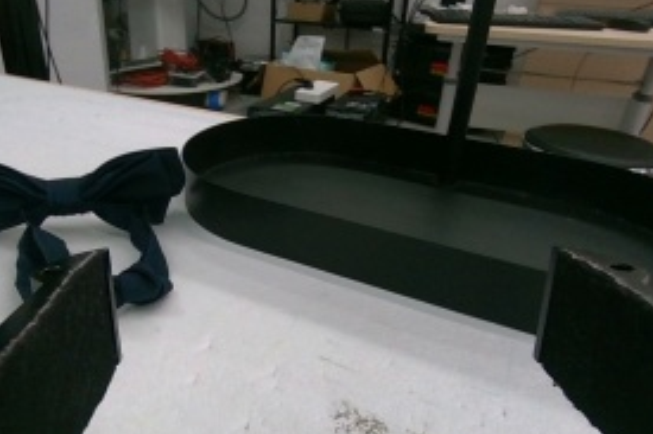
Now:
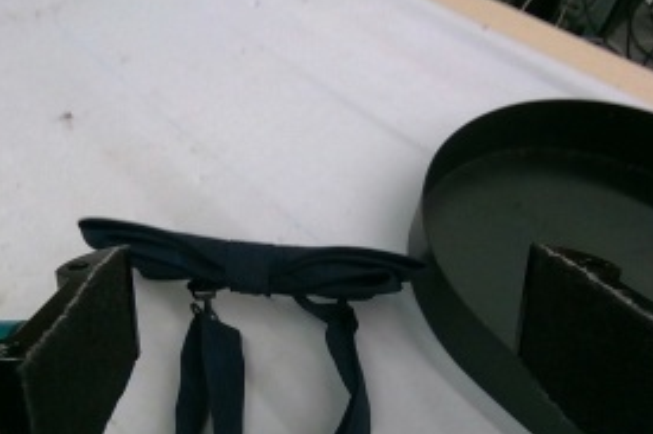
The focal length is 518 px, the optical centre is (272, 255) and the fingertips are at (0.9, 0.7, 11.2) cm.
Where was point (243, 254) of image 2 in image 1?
[59, 185]
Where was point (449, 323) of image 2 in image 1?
[219, 216]
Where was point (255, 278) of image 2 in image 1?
[70, 197]
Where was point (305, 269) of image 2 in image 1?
[104, 176]
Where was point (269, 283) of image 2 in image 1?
[80, 198]
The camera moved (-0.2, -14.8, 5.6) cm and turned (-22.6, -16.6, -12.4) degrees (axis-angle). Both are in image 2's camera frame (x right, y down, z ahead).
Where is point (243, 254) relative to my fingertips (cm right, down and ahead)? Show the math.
In image 1: (59, 185)
Lens distortion: small
Corrected for the turn = (59, 185) rotated by (22.6, 16.6, 12.4) degrees = (246, -67)
Parallax in y = -67 − 254 = -321 px
Pixels from centre = -67 − 255 = -322 px
Depth = (focal length × move down − pixels from centre × move ahead) ÷ parallax = (518 × (-14.8) − (-322) × 5.6) ÷ (-321) = (-7666.4 − (-1803.2)) ÷ (-321) = -5863.2 ÷ (-321) = 18.3 cm
Right of the camera = (x − centre x) × depth ÷ focal length = (243 − 272) × 18.3 ÷ 518 = -1.0 cm
Down from the camera = (y − centre y) × depth ÷ focal length = (254 − 255) × 18.3 ÷ 518 = 0.0 cm
From the fingertips = (right, down, depth) − fingertips = (-1.0, 0.0, 18.3) − (0.9, 0.7, 11.2) = (-1.9, -0.7, 7.1) cm
Between the fingers? no
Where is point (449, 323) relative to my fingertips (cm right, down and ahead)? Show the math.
In image 1: (219, 216)
Lens distortion: small
Corrected for the turn = (219, 216) rotated by (22.6, 16.6, 12.4) degrees = (410, -5)
Parallax in y = -5 − 323 = -328 px
Pixels from centre = -5 − 255 = -260 px
Depth = (focal length × move down − pixels from centre × move ahead) ÷ parallax = (518 × (-14.8) − (-260) × 5.6) ÷ (-328) = (-7666.4 − (-1456)) ÷ (-328) = -6210.4 ÷ (-328) = 18.9 cm
Right of the camera = (x − centre x) × depth ÷ focal length = (449 − 272) × 18.9 ÷ 518 = 6.5 cm
Down from the camera = (y − centre y) × depth ÷ focal length = (323 − 255) × 18.9 ÷ 518 = 2.5 cm
From the fingertips = (right, down, depth) − fingertips = (6.5, 2.5, 18.9) − (0.9, 0.7, 11.2) = (5.6, 1.8, 7.7) cm
Between the fingers? no
